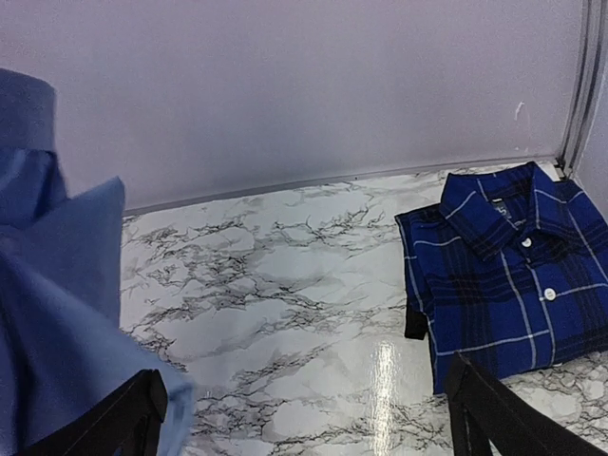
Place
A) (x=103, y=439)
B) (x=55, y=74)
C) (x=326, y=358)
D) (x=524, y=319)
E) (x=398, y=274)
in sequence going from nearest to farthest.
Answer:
(x=103, y=439), (x=524, y=319), (x=326, y=358), (x=398, y=274), (x=55, y=74)

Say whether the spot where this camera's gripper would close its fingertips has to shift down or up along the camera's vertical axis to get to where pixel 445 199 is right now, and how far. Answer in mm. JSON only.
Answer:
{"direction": "up", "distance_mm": 82}

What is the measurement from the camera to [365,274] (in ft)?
1.356

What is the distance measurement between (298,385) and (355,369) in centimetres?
6.8

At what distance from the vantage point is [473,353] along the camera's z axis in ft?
0.834

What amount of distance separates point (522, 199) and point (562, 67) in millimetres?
219

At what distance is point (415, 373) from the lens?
1.027 feet

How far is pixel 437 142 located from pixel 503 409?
47.9 cm

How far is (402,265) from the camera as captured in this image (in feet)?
1.322

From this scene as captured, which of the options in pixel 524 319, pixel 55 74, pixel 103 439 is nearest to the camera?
pixel 103 439

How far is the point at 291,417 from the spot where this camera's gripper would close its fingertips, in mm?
284

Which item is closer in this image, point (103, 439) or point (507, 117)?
point (103, 439)

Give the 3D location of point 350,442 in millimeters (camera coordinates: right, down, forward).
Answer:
(56, 227, 288)

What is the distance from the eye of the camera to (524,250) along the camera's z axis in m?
0.287

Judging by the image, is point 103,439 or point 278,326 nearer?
point 103,439

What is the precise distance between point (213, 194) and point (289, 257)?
251 mm

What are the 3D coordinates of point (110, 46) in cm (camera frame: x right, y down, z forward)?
(-28.7, -27.7, 39.7)

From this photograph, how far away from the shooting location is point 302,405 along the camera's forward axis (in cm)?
33.0

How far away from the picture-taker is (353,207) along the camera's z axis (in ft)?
1.611

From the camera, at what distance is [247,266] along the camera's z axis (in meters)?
0.485

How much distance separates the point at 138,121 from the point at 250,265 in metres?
0.325

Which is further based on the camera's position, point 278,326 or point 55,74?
point 55,74

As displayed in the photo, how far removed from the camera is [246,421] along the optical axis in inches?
13.18

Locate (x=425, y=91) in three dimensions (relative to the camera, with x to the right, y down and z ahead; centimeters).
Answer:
(18.1, -18.8, 40.9)

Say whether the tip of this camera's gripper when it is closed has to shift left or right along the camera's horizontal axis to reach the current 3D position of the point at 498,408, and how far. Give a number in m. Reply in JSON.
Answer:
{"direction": "right", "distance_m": 0.050}

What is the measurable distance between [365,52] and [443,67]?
108 millimetres

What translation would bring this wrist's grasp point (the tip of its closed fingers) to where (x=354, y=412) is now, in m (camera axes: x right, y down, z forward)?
(0.062, 0.149, 0.215)
